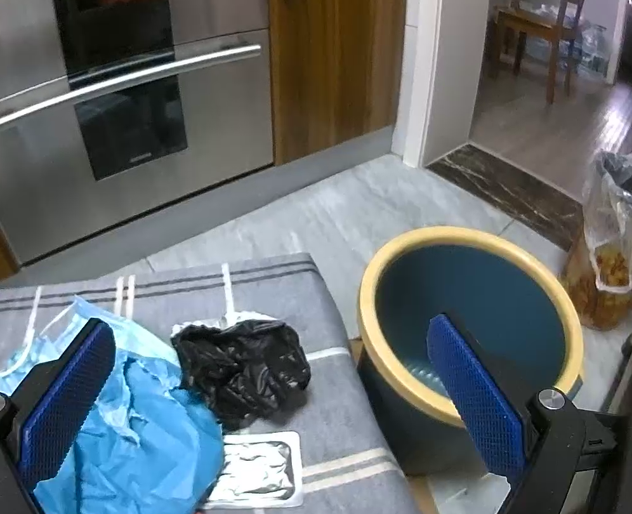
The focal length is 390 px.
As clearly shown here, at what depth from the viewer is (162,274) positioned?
0.443 m

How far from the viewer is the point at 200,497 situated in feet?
0.808

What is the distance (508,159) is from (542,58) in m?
2.090

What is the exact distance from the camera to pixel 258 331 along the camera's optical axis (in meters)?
0.334

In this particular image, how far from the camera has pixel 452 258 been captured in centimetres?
47.5

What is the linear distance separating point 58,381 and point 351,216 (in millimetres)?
872

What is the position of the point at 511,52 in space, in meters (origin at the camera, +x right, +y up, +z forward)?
(1.437, 1.380, 2.241)

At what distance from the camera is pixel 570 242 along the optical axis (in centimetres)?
86.9

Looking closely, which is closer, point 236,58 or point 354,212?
point 236,58

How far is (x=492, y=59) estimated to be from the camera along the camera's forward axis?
6.790ft

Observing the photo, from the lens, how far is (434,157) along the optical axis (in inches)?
44.53

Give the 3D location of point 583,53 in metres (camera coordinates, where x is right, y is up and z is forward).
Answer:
(2.133, 1.453, 2.187)

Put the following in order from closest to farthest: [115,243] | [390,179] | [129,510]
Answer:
[129,510] → [115,243] → [390,179]

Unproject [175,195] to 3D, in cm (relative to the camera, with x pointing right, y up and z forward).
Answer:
(-28.4, 12.2, 75.0)

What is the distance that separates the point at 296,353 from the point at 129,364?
13.8 centimetres

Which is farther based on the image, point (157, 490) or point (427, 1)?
point (427, 1)

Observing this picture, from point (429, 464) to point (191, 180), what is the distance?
2.175 feet

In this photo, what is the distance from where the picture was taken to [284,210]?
3.044 feet

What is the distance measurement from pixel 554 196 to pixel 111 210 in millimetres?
1185

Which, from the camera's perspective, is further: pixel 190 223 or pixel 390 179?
pixel 390 179

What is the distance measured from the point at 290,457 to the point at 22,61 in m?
0.623

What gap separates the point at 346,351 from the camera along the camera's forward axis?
38.3cm

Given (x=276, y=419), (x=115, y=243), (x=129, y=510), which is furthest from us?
(x=115, y=243)
